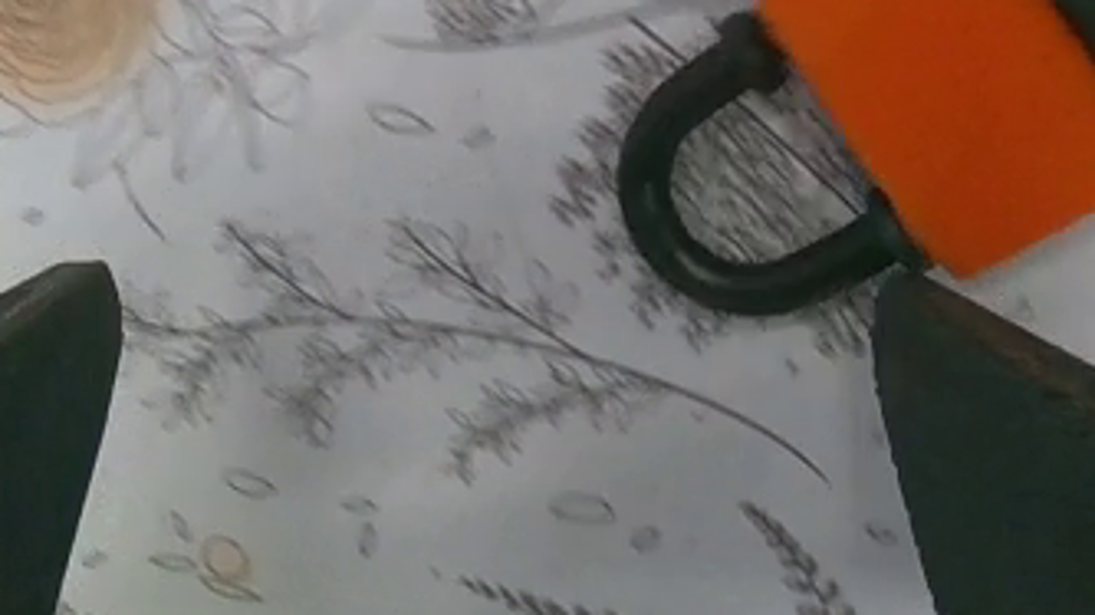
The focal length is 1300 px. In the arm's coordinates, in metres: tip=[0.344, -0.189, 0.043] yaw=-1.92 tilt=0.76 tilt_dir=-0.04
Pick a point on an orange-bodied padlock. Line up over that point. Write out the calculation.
Orange-bodied padlock: pixel (1030, 27)
Spot straight below the gripper: (542, 254)
Error right in the image ≈ 0.056 m
Error up in the image ≈ 0.034 m
Image right, in the arm's axes = (cos(yaw), sin(yaw)) = (cos(-1.92), sin(-1.92)) = (-0.342, -0.940)
Image up, in the arm's axes = (-sin(yaw), cos(yaw)) = (0.940, -0.342)
Move = error right × image right + error up × image up = 0.056 × (-0.342, -0.940) + 0.034 × (0.940, -0.342) = (0.013, -0.064) m
Target = tip + move = (0.344, -0.189) + (0.013, -0.064) = (0.357, -0.253) m
Distance to move = √(0.013² + (-0.064)²) = 0.065 m
Already lined up (within 0.02 m)? 0.065 ≥ 0.02, so no
